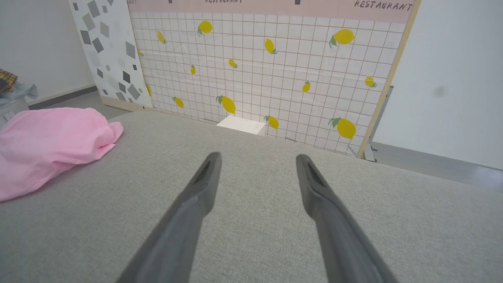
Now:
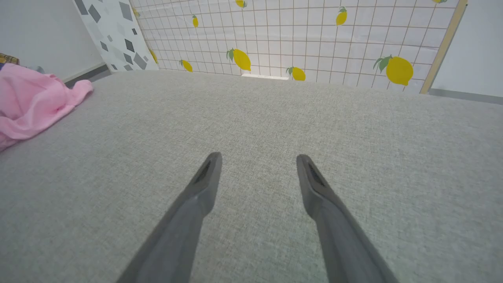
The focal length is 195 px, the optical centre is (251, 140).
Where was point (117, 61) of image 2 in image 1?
[110, 87]
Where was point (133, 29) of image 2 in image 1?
[133, 65]
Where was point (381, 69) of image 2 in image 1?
[333, 126]
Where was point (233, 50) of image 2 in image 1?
[222, 97]
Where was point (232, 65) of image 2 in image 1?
[219, 108]
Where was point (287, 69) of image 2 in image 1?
[265, 117]
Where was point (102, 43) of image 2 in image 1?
[98, 70]
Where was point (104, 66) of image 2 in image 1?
[92, 88]
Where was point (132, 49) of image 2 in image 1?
[128, 81]
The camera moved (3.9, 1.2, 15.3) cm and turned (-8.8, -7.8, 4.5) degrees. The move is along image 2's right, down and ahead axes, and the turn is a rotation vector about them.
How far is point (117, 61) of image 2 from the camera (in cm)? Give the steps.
In image 1: (110, 87)
Lens distortion: small
Corrected for the turn = (110, 87) rotated by (8.8, 7.8, -4.5) degrees = (137, 69)
Parallax in x = 137 - 117 = 20 px
Pixels from centre = 137 - 251 = -114 px
Depth = (focal length * move right - pixels from centre * move ahead) / parallax = (195 * 3.9 - (-114) * 15.3) / 20 = (760.5 - (-1744.2)) / 20 = 2504.7 / 20 = 125.2 cm
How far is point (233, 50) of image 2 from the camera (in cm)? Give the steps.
In image 1: (222, 97)
Lens distortion: small
Corrected for the turn = (222, 97) rotated by (8.8, 7.8, -4.5) degrees = (243, 66)
Parallax in y = 66 - 50 = 16 px
Pixels from centre = 66 - 140 = -74 px
Depth = (focal length * move down - pixels from centre * move ahead) / parallax = (195 * 1.2 - (-74) * 15.3) / 16 = (234 - (-1132.2)) / 16 = 1366.2 / 16 = 85.4 cm
